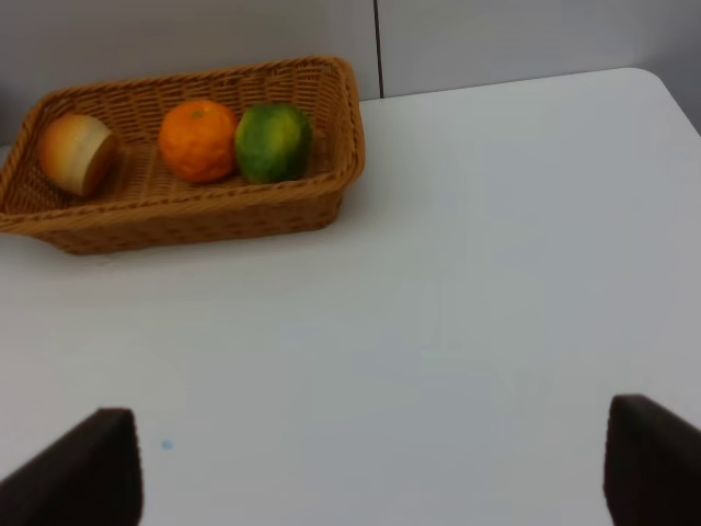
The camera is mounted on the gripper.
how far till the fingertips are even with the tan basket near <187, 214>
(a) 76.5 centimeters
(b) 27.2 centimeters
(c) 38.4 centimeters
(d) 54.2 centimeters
c
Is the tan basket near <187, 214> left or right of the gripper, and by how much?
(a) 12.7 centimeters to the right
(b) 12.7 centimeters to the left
b
